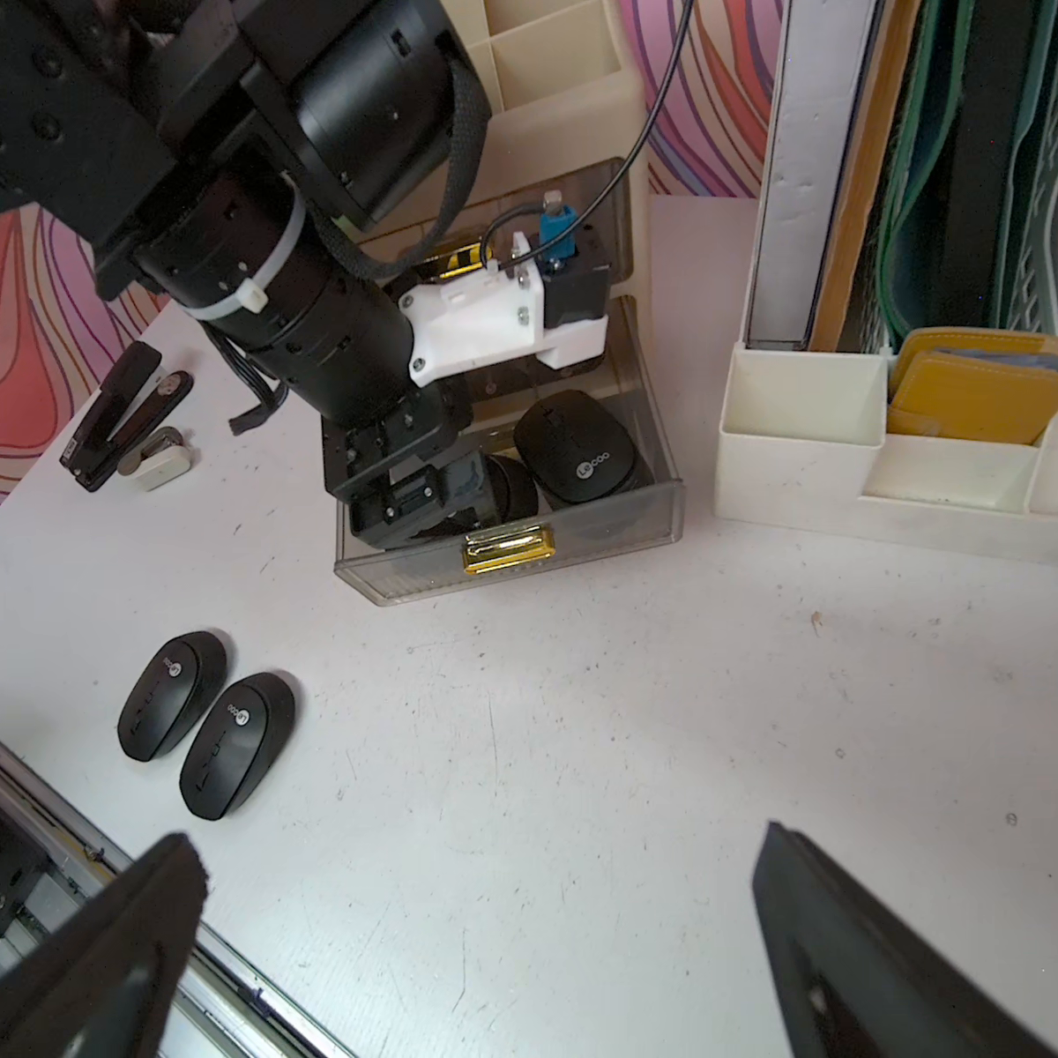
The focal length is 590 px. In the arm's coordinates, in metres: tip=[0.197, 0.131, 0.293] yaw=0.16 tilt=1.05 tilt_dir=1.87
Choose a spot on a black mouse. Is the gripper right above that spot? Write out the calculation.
Black mouse: at (182, 677)
Spot straight below the gripper: (612, 919)
Gap right in the image ≈ -0.310 m
Gap up in the image ≈ 0.146 m
Image right, in the arm's axes = (cos(yaw), sin(yaw)) = (cos(0.16), sin(0.16)) = (0.987, 0.159)
Image up, in the arm's axes = (-sin(yaw), cos(yaw)) = (-0.159, 0.987)
Move = gap right · image right + gap up · image up = -0.310 · (0.987, 0.159) + 0.146 · (-0.159, 0.987) = (-0.329, 0.095) m
Target = tip + move = (0.197, 0.131) + (-0.329, 0.095) = (-0.132, 0.226) m
Distance to move = √((-0.329)² + 0.095²) = 0.342 m
Lined up (within 0.02 m)? 0.342 ≥ 0.02, so no
